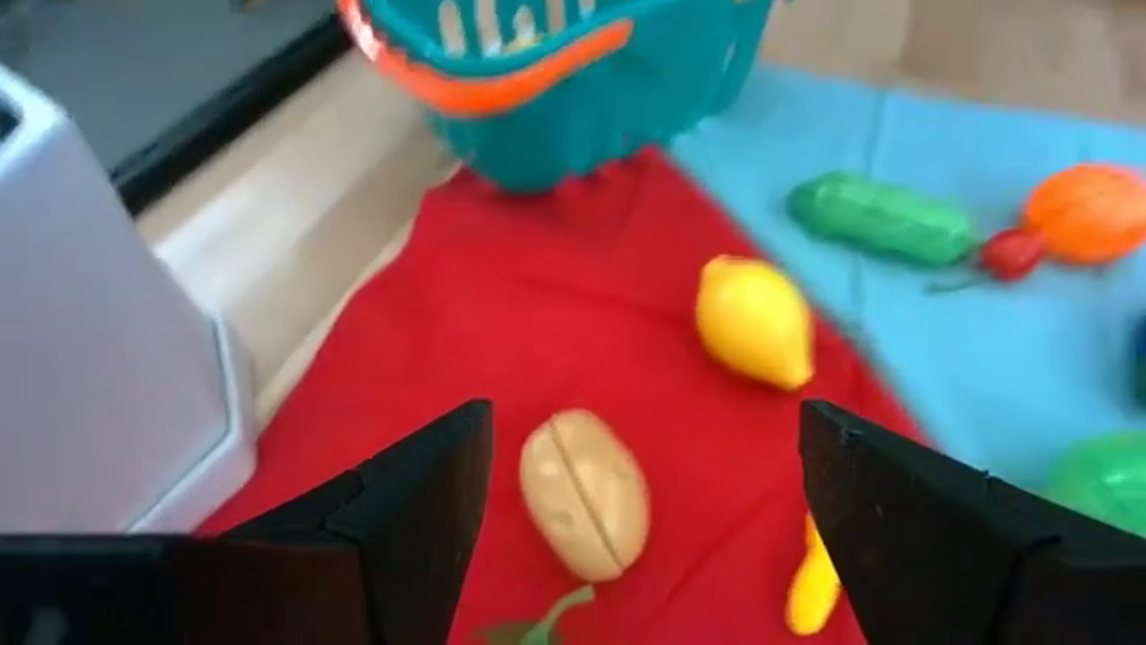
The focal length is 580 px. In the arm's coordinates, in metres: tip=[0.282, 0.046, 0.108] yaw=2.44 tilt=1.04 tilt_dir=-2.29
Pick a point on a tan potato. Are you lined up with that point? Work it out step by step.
Tan potato: pixel (586, 493)
Where the gripper would land, going straight down: (605, 577)
Error right in the picture ~ -0.007 m
Error up in the picture ~ 0.020 m
Picture right, in the arm's axes = (cos(yaw), sin(yaw)) = (cos(2.44), sin(2.44)) = (-0.764, 0.645)
Picture up, in the arm's axes = (-sin(yaw), cos(yaw)) = (-0.645, -0.764)
Move = error right * picture right + error up * picture up = -0.007 * (-0.764, 0.645) + 0.020 * (-0.645, -0.764) = (-0.008, -0.020) m
New position = tip + move = (0.282, 0.046) + (-0.008, -0.020) = (0.274, 0.026) m
Distance to move = sqrt((-0.008)**2 + (-0.020)**2) = 0.022 m
Lined up (within 0.02 m)? 0.022 >= 0.02, so no
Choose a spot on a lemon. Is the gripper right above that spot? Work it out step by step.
Lemon: pixel (752, 321)
Where the gripper would land, going straight down: (605, 577)
Error right in the picture ~ 0.060 m
Error up in the picture ~ 0.094 m
Picture right, in the arm's axes = (cos(yaw), sin(yaw)) = (cos(2.44), sin(2.44)) = (-0.764, 0.645)
Picture up, in the arm's axes = (-sin(yaw), cos(yaw)) = (-0.645, -0.764)
Move = error right * picture right + error up * picture up = 0.060 * (-0.764, 0.645) + 0.094 * (-0.645, -0.764) = (-0.106, -0.033) m
New position = tip + move = (0.282, 0.046) + (-0.106, -0.033) = (0.176, 0.013) m
Distance to move = sqrt((-0.106)**2 + (-0.033)**2) = 0.111 m
Lined up (within 0.02 m)? 0.111 >= 0.02, so no
